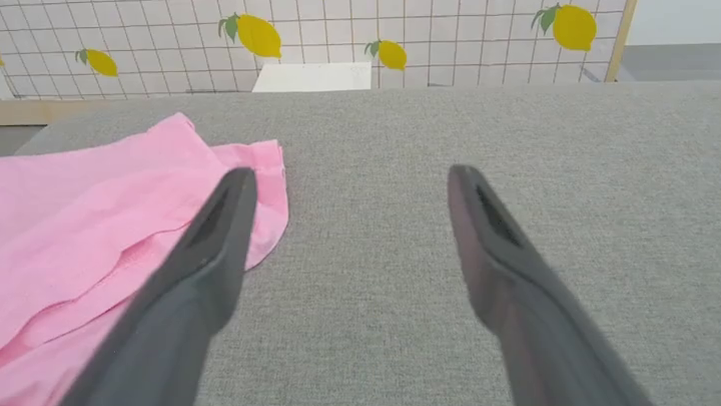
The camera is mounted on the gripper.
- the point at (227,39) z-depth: 35.9 inches
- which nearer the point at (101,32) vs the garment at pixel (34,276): the garment at pixel (34,276)
